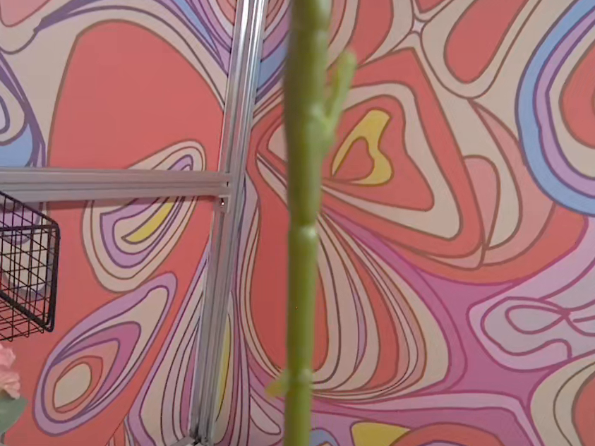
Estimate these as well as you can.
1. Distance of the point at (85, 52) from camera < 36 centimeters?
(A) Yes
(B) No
B
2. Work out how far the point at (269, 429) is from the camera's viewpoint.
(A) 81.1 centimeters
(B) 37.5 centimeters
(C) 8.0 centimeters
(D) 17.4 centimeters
A
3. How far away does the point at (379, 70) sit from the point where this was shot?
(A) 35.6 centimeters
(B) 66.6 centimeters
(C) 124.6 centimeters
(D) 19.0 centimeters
B
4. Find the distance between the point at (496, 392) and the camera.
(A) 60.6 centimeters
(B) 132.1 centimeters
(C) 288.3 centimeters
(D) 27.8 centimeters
A
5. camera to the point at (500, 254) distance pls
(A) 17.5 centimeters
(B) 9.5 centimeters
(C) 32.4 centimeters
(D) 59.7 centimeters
D
